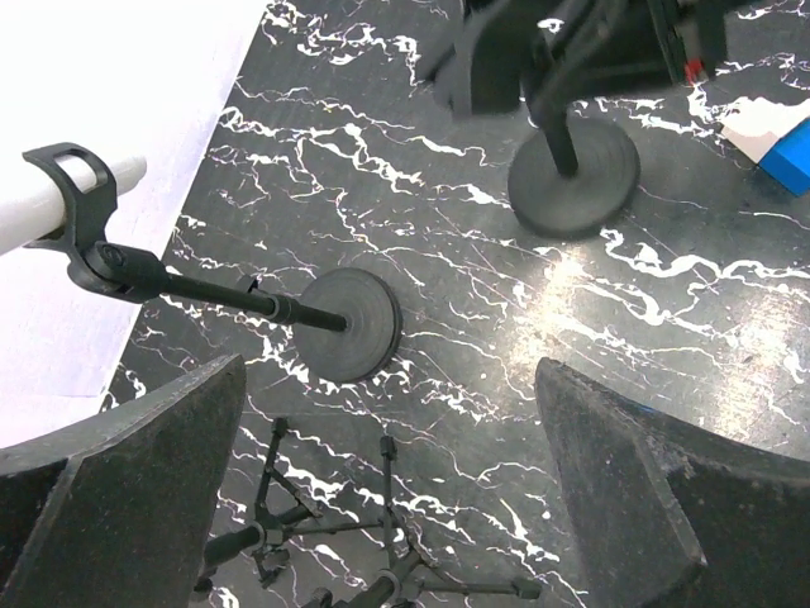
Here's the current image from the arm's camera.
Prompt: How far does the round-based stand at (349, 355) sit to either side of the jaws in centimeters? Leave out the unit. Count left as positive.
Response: +4.2

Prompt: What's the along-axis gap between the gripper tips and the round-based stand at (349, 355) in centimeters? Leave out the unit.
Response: 18.9

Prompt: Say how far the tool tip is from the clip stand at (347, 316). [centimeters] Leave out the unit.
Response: 33.6

